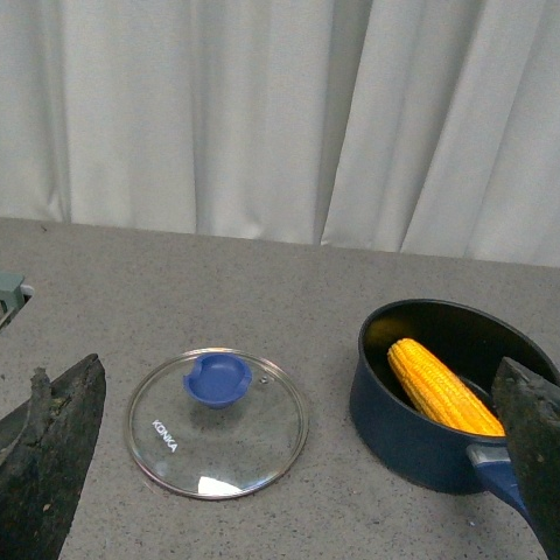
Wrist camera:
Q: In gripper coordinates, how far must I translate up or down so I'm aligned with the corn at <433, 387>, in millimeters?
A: Move 209 millimeters down.
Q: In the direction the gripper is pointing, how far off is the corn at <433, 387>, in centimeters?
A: Estimated 22.9 centimeters.
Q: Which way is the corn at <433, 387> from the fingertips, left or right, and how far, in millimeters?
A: Just about 149 millimeters to the right.
